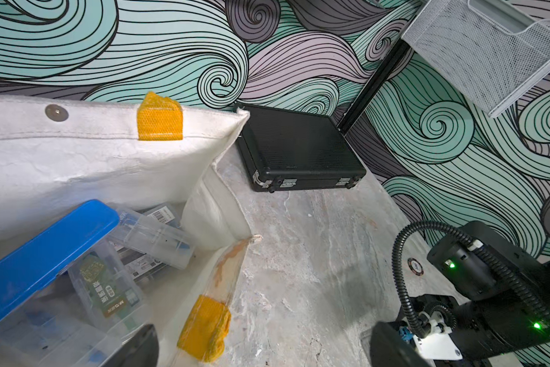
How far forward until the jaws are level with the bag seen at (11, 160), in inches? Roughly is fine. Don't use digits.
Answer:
Four inches.
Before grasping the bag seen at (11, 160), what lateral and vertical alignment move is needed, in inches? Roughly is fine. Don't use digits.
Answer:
Seven inches to the left, one inch up.
